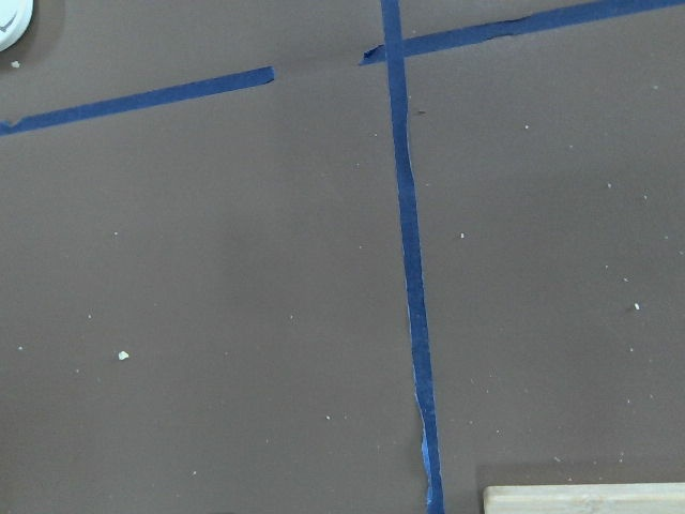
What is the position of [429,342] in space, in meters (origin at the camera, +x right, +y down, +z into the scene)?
(0.047, 0.048, 0.272)

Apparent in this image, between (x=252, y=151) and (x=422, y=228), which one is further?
(x=252, y=151)

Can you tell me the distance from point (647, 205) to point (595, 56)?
81 millimetres

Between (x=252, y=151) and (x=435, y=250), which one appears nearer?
(x=435, y=250)

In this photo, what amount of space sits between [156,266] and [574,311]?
24.6cm

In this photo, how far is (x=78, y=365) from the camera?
1.071 ft

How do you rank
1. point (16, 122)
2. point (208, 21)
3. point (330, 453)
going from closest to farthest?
point (330, 453) → point (208, 21) → point (16, 122)

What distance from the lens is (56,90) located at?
1.100 ft

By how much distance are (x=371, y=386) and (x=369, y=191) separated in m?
0.110

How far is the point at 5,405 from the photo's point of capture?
1.115 ft

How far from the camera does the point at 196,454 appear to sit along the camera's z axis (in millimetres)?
305

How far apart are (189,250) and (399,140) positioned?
14.4cm

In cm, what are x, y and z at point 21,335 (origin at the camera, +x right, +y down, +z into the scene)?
(-22.0, 5.5, 33.8)

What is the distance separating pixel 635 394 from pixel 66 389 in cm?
34.0

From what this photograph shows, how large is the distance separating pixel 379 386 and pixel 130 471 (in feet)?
0.569

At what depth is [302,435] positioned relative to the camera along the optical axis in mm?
289

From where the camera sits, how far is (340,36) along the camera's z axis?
288 millimetres

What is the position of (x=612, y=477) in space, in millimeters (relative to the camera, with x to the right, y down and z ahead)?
(135, 112, 248)

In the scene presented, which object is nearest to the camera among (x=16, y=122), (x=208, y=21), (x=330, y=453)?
(x=330, y=453)

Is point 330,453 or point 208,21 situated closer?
point 330,453

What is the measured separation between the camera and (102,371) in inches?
12.68

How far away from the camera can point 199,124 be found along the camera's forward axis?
1.013ft

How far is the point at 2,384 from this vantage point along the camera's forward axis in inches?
13.41
